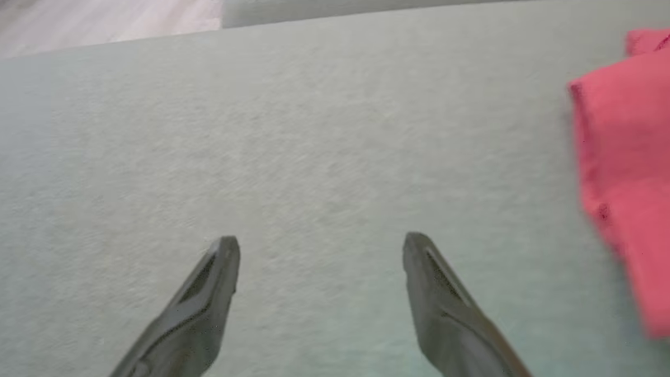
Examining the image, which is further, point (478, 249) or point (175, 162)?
point (175, 162)

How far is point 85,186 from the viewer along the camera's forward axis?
241 mm

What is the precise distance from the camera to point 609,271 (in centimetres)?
16.0

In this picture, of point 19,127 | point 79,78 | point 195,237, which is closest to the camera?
point 195,237

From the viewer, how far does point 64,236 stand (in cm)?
21.8

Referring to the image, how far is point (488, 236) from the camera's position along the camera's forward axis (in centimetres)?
17.7

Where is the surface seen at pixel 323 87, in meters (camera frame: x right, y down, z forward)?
(-0.008, -0.065, 0.267)

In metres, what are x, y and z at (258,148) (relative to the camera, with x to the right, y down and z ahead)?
(-0.044, -0.023, 0.236)

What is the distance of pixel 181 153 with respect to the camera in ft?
0.802

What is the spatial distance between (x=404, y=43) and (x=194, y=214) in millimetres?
188

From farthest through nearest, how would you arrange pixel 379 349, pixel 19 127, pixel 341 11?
pixel 341 11 > pixel 19 127 > pixel 379 349

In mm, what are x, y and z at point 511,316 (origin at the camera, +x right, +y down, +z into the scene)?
(67, 49, 155)

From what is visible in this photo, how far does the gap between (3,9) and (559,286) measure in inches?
94.36

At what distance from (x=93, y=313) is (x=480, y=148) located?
0.676ft

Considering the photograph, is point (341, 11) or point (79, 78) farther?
point (341, 11)

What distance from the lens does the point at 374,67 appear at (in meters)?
0.276

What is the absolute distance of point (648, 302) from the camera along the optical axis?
4.98 inches

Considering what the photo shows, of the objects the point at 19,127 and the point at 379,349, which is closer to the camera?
the point at 379,349

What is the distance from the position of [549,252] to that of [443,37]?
0.182 meters

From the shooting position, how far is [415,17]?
0.329m

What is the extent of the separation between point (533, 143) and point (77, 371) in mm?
240

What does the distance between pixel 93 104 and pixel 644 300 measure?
351 millimetres

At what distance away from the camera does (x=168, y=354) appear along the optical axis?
68 millimetres
